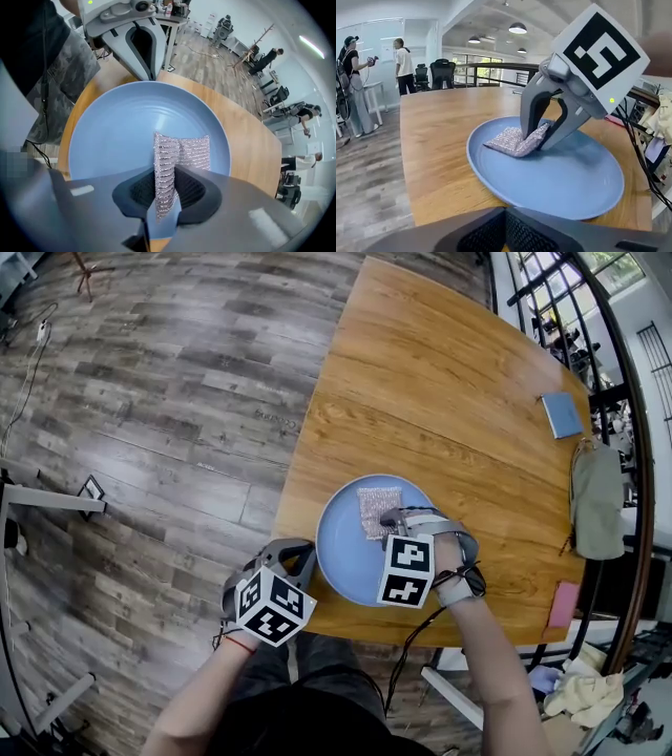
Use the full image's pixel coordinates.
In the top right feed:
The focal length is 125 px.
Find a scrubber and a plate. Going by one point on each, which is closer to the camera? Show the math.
Scrubber: pixel (512, 140), depth: about 22.1 cm
Plate: pixel (576, 177), depth: about 17.8 cm
Depths: 17.8 < 22.1
Answer: plate
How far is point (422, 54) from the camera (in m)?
4.391
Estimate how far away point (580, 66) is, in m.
0.104
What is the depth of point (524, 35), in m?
5.317
